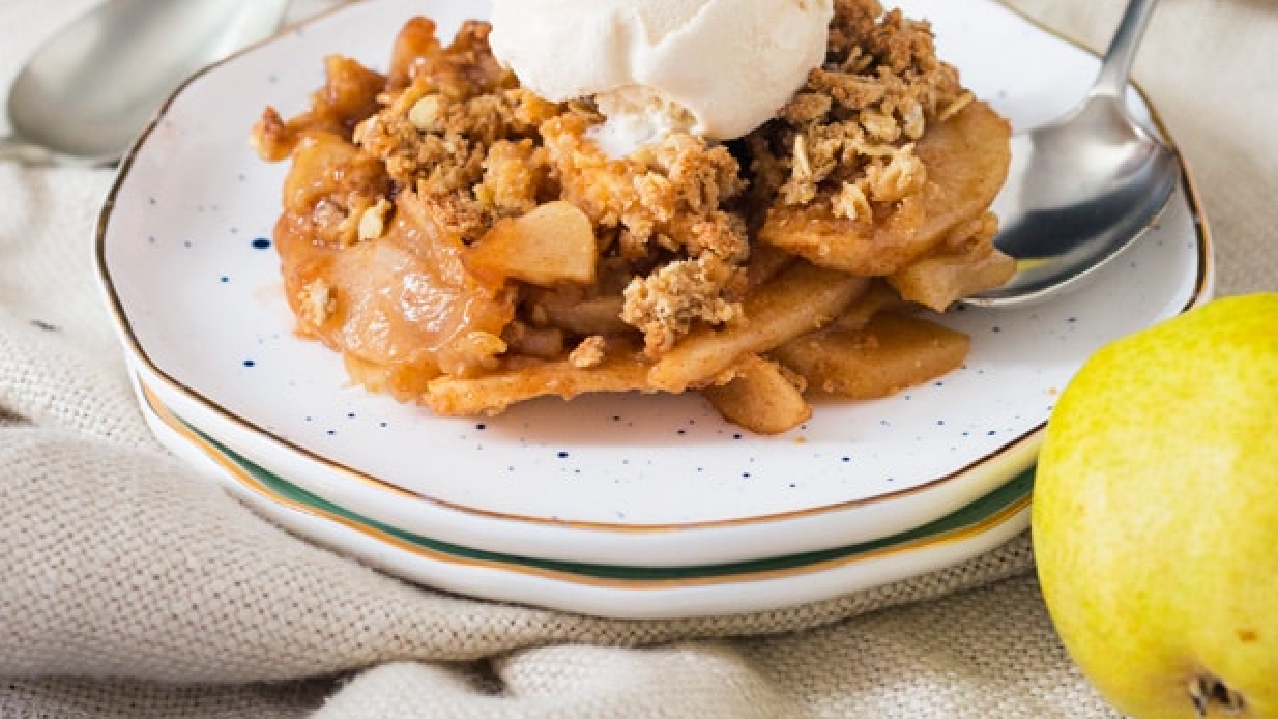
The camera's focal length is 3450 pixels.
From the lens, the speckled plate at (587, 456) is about 55.8 cm away.
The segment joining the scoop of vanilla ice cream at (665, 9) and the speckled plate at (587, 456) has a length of 7.5 cm.
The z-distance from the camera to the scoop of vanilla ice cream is 57.1 cm.
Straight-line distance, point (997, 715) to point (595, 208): 10.5 cm.
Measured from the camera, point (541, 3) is 57.9 cm away.
